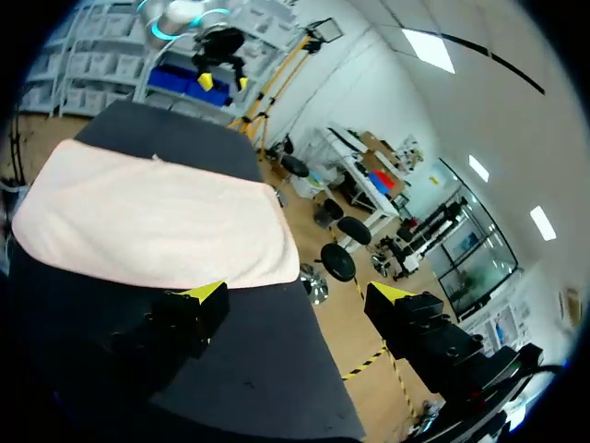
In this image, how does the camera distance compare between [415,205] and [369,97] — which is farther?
[415,205]

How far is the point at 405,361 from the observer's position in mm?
1351

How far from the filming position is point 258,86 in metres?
1.604

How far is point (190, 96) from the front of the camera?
1.229m

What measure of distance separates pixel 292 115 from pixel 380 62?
4.750 ft

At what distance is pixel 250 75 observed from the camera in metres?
1.484

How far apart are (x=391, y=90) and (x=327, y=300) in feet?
9.319

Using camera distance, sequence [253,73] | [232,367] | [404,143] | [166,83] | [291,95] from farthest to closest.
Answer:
[404,143], [291,95], [253,73], [166,83], [232,367]

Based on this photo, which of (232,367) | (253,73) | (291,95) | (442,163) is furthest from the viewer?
(442,163)

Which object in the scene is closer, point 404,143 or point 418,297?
point 418,297

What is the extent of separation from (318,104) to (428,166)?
3315mm

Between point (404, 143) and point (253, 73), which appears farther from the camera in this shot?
point (404, 143)

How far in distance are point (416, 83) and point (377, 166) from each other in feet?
5.437

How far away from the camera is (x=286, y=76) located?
65.80 inches

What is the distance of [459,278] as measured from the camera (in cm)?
302.6

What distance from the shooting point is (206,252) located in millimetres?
351

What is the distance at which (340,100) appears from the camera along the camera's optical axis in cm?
211.5

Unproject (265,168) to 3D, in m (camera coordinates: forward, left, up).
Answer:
(2.189, 0.404, 0.595)

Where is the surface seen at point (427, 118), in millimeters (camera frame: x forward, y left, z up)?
(2690, -2385, 1885)

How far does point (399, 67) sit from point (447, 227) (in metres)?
2.328

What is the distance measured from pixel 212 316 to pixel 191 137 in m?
0.699

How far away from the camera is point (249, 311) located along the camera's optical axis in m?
0.325

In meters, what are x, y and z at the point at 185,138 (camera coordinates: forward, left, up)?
(0.558, 0.403, 0.285)
